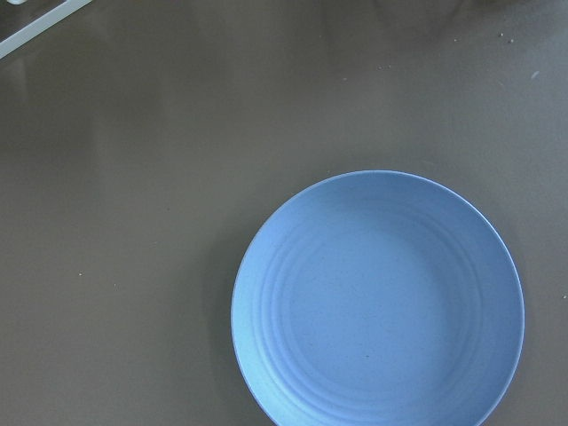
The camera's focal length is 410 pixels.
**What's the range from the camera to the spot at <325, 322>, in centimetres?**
33.9 centimetres

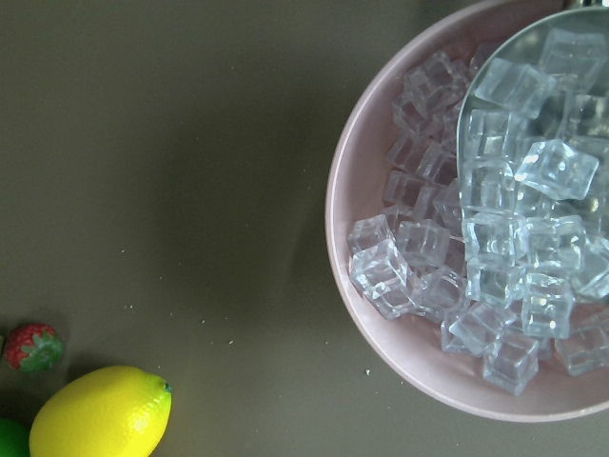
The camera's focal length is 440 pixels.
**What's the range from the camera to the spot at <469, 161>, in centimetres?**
21.6 centimetres

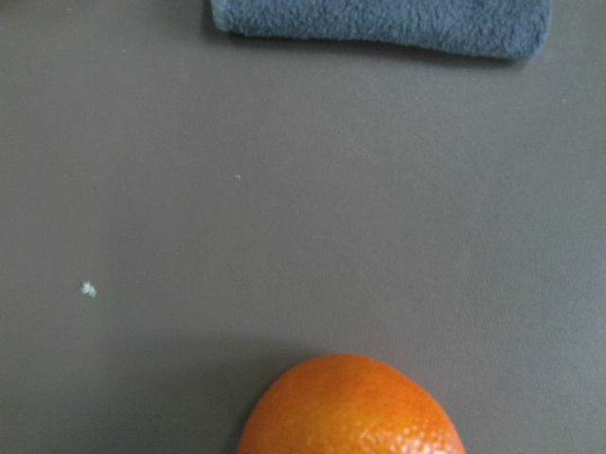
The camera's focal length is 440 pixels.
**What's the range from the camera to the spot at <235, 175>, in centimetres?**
16.8 centimetres

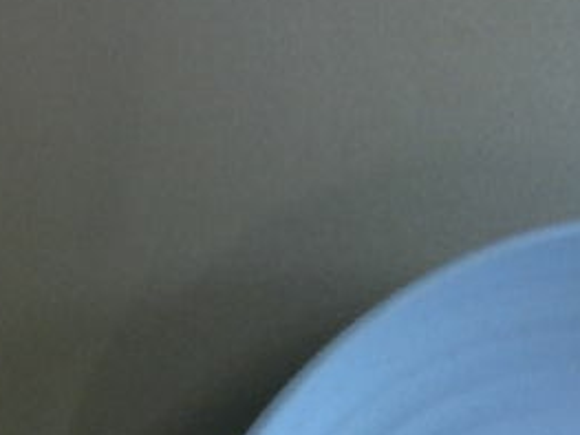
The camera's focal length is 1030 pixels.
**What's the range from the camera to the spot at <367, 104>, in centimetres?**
23.4 centimetres

